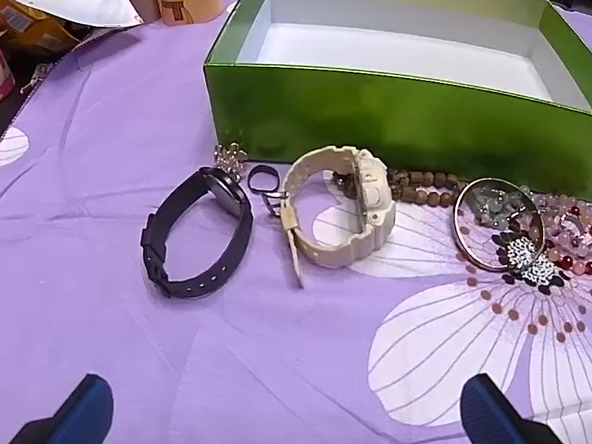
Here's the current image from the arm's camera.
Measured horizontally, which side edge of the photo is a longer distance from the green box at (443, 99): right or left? Left
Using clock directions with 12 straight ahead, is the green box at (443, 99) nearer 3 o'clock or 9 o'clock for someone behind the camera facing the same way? 3 o'clock
